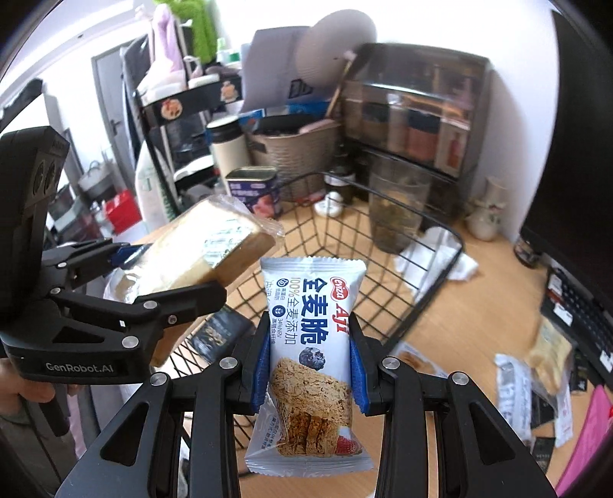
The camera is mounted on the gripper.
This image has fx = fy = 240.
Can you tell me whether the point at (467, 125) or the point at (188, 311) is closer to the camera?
the point at (188, 311)

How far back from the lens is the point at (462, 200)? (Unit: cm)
36.6 cm

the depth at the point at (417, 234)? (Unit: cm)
34.0 cm

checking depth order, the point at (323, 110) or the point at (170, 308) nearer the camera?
the point at (170, 308)

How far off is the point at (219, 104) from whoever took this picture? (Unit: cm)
39.9 cm

